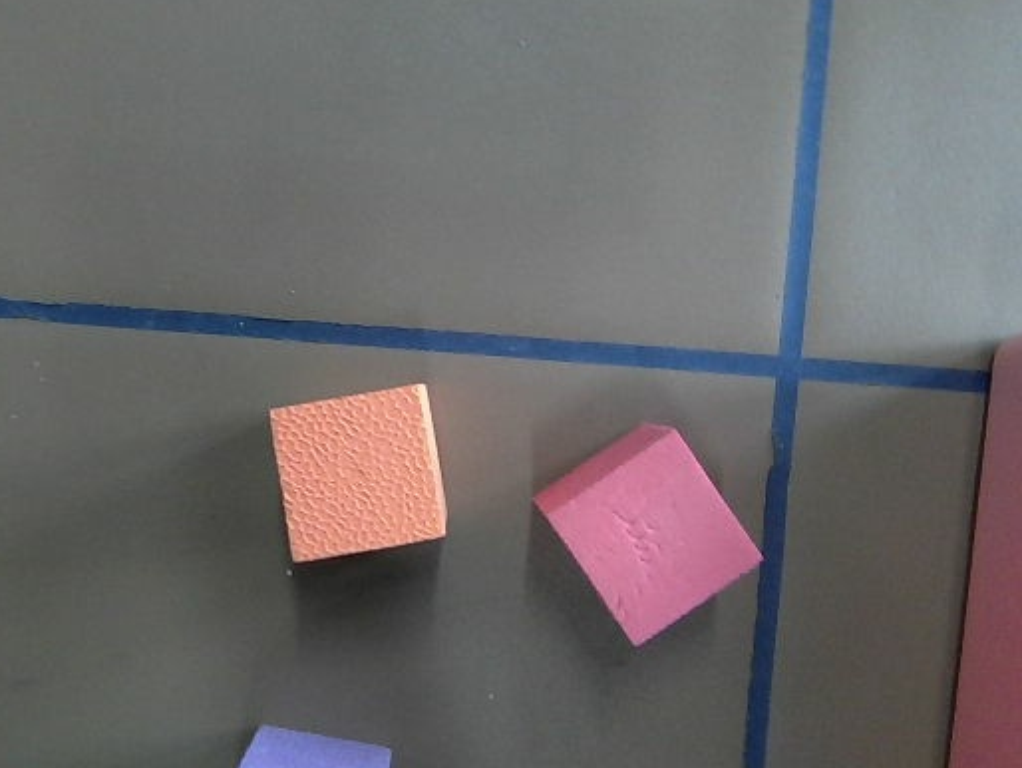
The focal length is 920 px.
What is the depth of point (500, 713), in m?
0.411
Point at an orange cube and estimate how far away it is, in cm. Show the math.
Location: (356, 456)
Endpoints: (280, 486), (437, 460)
Size in pixels = √((437 - 280)² + (486 - 460)²) = 159 px
Real size ≈ 6.1 cm
Distance from the camera = focal length · real size / size in pixels = 920 · 6.1 / 159 = 35.3 cm
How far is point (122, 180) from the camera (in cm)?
41.6
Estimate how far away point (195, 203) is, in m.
0.415
